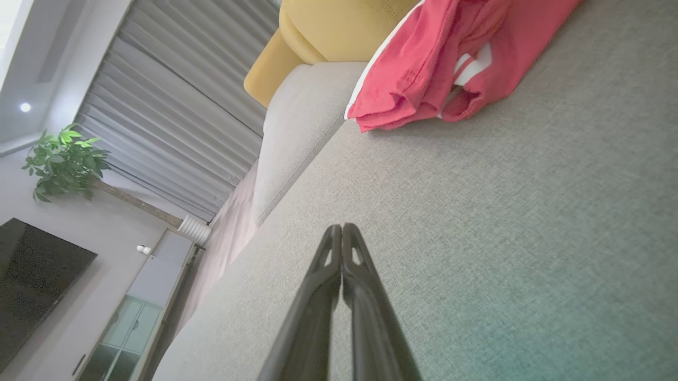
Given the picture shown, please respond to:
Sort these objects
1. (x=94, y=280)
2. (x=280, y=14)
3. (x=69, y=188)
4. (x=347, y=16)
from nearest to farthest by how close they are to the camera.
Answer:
(x=347, y=16) < (x=280, y=14) < (x=94, y=280) < (x=69, y=188)

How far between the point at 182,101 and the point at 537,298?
162.28 inches

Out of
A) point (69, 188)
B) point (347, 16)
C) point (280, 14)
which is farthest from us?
point (69, 188)

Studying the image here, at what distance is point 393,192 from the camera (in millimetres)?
221

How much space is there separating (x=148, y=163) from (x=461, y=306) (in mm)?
4431

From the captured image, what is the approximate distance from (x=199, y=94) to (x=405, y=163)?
154.33 inches

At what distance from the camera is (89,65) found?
288.5 centimetres

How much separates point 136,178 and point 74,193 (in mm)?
850

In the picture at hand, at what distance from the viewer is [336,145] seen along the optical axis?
1.270ft

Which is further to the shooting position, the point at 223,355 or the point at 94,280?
the point at 94,280

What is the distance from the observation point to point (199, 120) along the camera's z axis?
11.421 feet

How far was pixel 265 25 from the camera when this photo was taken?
124.38 inches

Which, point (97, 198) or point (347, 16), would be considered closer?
point (347, 16)

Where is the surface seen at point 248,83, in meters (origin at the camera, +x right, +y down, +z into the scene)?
(-0.952, -1.347, 2.704)

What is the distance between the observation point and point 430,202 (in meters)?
0.187

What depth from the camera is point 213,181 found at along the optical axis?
391.4 cm

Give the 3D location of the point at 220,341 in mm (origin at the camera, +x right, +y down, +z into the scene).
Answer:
(-153, 166, 332)

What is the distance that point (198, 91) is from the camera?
332.4 cm

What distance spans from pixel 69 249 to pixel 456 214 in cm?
336.8

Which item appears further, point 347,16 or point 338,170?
point 347,16

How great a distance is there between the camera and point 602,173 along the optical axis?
0.399 feet

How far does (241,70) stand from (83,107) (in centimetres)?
200.5

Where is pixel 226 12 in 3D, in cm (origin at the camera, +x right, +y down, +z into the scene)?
(-133.2, -236.0, 299.9)
